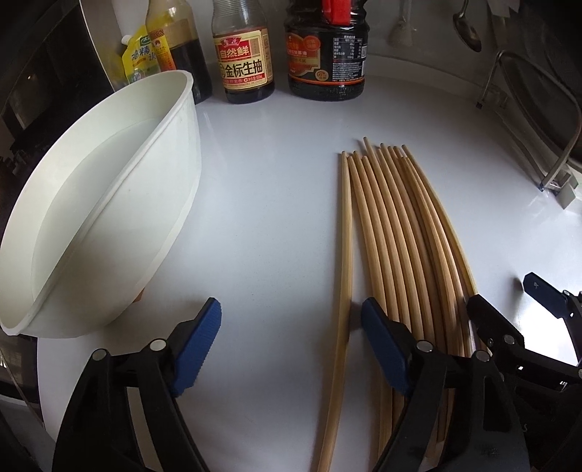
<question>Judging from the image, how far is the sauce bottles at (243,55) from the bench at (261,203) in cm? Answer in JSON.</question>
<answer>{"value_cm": 18.2}</answer>
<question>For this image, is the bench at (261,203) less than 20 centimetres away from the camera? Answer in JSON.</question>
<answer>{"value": true}</answer>
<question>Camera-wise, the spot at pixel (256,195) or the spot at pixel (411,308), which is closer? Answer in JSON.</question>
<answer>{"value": "spot at pixel (411,308)"}</answer>
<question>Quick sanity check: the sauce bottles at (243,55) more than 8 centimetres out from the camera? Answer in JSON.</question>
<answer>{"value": true}</answer>
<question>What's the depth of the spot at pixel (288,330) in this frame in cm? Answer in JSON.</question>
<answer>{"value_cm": 11.8}</answer>
